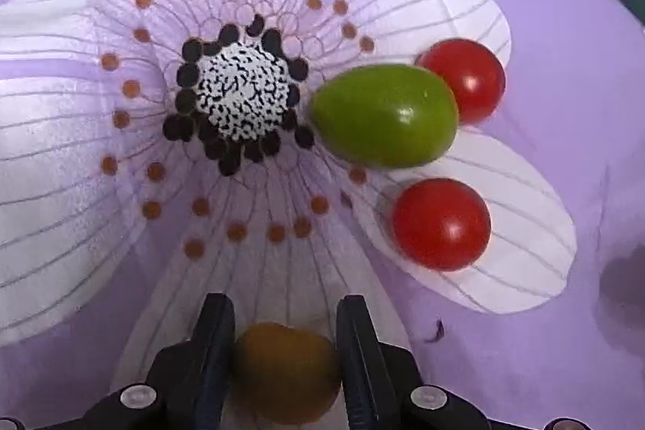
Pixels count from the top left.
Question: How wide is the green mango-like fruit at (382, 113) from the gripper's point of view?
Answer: 1.2 inches

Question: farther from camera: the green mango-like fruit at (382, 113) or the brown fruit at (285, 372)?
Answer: the green mango-like fruit

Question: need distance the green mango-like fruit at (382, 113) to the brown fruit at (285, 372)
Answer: 3.0 inches

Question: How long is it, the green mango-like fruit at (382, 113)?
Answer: 1.8 inches

